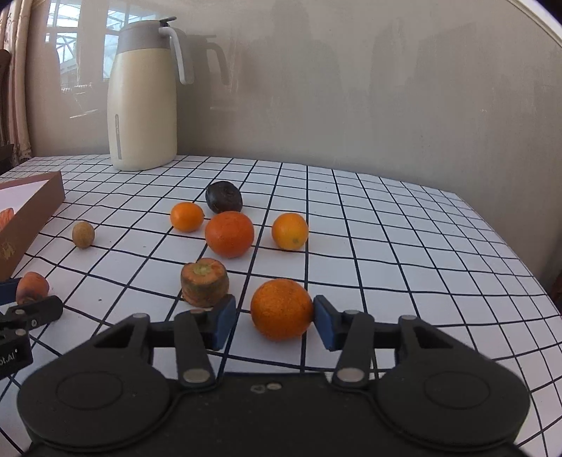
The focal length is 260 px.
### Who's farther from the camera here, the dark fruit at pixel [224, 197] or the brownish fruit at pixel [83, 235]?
the dark fruit

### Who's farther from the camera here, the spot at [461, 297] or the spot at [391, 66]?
the spot at [391, 66]

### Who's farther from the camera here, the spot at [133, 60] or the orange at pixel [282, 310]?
the spot at [133, 60]

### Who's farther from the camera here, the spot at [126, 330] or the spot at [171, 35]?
the spot at [171, 35]

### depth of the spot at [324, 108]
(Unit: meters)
approx. 0.441m

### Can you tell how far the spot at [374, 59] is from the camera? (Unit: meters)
approx. 0.377m

